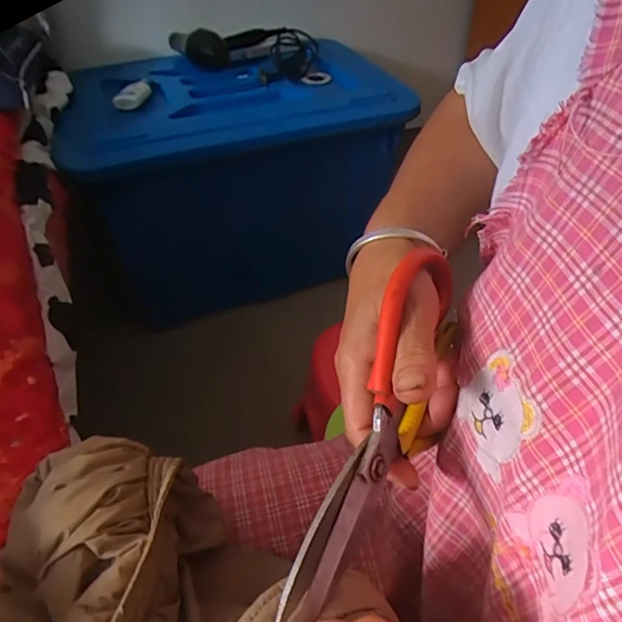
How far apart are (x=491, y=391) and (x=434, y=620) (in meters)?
0.16

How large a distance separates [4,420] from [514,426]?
0.42 meters

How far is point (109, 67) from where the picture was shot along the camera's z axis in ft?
3.78

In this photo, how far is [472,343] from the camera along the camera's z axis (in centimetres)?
26.0

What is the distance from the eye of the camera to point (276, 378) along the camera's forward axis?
3.885ft

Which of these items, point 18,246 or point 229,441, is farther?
point 229,441

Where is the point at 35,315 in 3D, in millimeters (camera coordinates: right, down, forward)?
(-306, 5, 544)

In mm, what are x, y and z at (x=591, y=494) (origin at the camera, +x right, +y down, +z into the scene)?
(104, 68, 182)

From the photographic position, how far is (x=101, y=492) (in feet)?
0.94

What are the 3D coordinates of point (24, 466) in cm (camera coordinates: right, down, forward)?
(-24.0, 13.0, 41.0)

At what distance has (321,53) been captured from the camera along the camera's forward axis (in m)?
1.24

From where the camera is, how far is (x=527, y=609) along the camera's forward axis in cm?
21.0

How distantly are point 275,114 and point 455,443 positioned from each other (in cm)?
88.0

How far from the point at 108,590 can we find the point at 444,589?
0.19 metres

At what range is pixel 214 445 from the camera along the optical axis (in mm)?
1152

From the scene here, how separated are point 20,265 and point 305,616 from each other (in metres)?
0.54

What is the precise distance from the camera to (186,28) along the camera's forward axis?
1.19 meters

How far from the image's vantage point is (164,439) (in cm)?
108.9

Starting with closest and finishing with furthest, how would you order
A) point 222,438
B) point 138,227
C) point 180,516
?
1. point 180,516
2. point 138,227
3. point 222,438

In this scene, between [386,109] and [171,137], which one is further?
[386,109]

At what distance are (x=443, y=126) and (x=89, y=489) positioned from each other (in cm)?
35.0

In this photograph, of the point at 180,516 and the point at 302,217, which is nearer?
the point at 180,516

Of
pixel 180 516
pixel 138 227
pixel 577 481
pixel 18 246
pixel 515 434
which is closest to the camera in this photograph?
pixel 577 481
